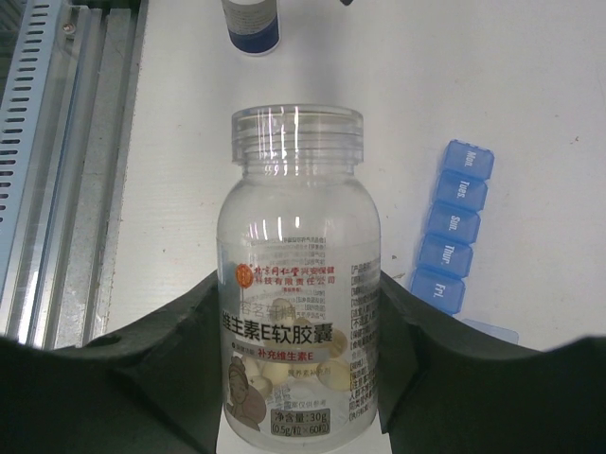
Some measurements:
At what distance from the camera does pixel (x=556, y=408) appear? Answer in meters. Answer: 0.042
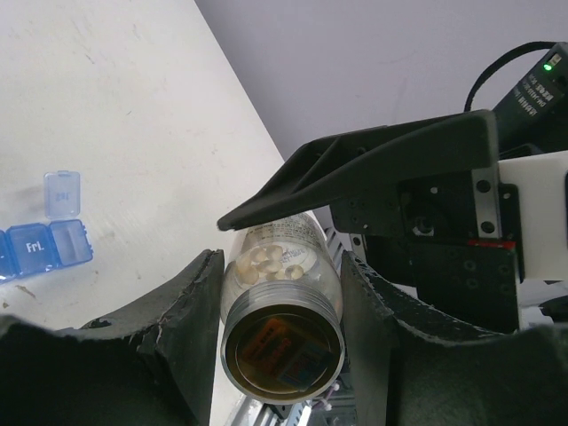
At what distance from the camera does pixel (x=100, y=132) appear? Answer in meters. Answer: 0.369
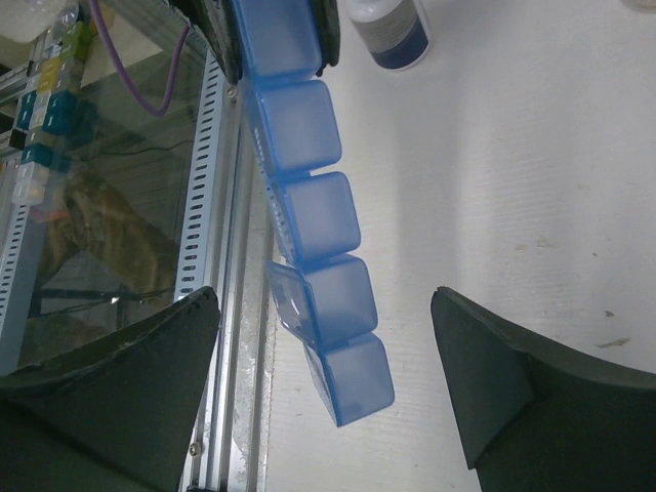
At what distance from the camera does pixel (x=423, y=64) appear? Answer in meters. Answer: 0.320
